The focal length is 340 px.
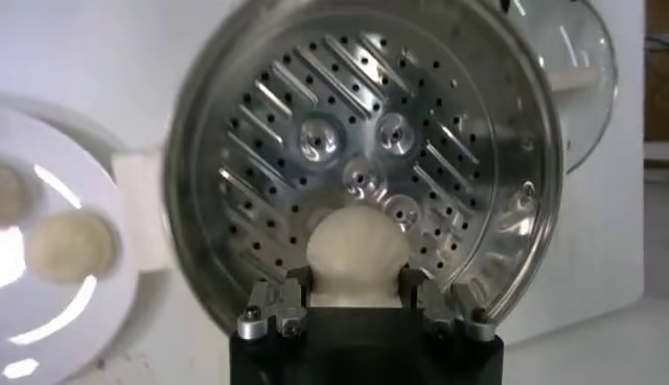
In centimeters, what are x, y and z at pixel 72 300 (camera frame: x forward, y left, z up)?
(38.4, 30.1, -12.1)

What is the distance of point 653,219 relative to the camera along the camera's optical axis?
3.105 ft

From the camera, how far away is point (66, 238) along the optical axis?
37.0 centimetres

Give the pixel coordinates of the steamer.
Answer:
(361, 157)

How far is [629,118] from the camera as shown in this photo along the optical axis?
0.529 m

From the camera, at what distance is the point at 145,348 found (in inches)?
16.35

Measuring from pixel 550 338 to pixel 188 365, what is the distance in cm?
54.5

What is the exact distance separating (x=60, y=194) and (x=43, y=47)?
5.93 inches

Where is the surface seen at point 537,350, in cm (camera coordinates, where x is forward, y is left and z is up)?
(52.2, -30.7, -24.1)

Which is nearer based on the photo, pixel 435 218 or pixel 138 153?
pixel 435 218

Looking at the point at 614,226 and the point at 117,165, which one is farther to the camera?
the point at 614,226

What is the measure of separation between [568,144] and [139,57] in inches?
22.82

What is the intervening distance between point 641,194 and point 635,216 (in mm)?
37

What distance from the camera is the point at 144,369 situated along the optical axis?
0.419 metres

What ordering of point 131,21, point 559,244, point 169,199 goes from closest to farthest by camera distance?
point 169,199 → point 131,21 → point 559,244

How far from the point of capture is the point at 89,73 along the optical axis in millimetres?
359

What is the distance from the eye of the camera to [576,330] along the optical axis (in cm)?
56.2

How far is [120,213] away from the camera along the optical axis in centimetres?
38.2
